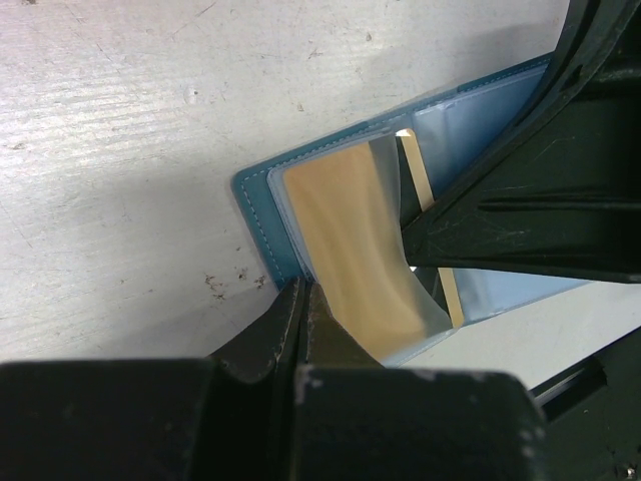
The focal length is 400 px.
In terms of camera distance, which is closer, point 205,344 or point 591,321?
point 205,344

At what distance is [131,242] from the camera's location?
0.13 metres

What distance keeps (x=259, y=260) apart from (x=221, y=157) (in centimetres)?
3.9

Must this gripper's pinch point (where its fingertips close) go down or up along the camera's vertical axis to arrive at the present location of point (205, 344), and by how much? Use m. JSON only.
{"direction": "down", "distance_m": 0.019}

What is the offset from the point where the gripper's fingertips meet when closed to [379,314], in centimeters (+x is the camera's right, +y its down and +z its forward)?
(3.0, 1.1, 1.1)

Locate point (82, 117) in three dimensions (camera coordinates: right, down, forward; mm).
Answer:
(-71, -38, 117)

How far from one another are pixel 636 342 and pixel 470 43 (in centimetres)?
24.1

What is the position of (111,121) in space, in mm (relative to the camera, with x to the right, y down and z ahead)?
(-64, -38, 120)

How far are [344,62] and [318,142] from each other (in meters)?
0.03

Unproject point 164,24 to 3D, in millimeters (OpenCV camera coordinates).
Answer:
(-48, -69, 122)

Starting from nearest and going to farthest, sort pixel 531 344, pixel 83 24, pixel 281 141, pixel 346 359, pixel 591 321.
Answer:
1. pixel 346 359
2. pixel 83 24
3. pixel 281 141
4. pixel 531 344
5. pixel 591 321

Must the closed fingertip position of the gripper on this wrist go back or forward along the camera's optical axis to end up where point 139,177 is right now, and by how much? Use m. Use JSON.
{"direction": "back", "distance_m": 0.023}

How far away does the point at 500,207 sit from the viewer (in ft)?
0.45

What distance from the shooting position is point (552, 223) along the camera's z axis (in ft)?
0.43

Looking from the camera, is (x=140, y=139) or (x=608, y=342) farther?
(x=608, y=342)

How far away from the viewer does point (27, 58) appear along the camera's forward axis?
110mm

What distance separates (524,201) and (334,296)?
0.07 metres

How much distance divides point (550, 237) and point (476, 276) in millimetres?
37

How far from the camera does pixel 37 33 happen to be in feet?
0.36

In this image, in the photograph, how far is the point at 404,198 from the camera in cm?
15.4

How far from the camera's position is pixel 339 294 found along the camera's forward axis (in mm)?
154

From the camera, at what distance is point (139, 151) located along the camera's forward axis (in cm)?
12.5

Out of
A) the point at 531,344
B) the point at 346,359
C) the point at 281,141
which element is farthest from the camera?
the point at 531,344

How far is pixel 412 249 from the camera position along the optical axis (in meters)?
0.15

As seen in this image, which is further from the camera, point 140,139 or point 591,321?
point 591,321

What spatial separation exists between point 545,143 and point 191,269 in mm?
125

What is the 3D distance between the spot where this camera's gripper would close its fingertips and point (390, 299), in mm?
36
